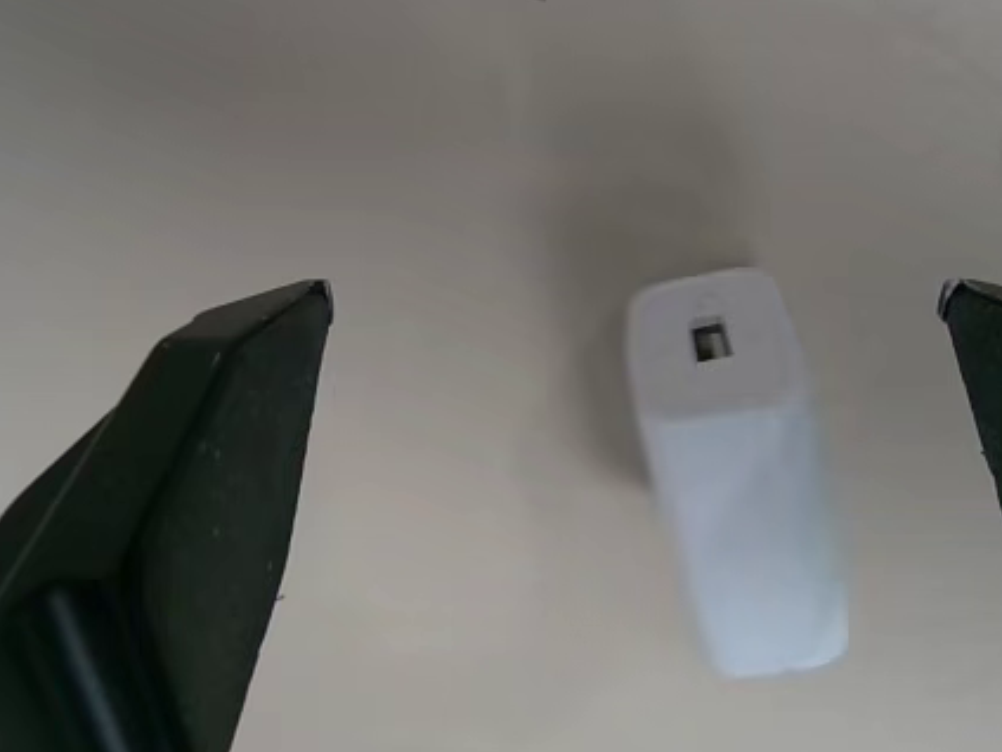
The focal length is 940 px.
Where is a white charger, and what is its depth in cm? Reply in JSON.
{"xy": [733, 464], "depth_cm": 11.9}
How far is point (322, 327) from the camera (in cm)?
10.3
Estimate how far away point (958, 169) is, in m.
0.132
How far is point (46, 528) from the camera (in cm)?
6.1
